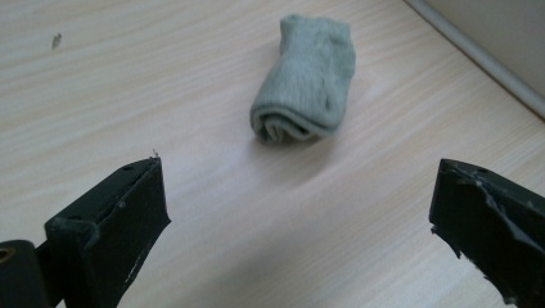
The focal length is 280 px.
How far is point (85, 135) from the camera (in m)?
0.173
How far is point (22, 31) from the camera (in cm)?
20.8
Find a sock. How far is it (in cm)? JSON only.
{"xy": [307, 80], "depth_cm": 15.4}
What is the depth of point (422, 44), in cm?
23.1
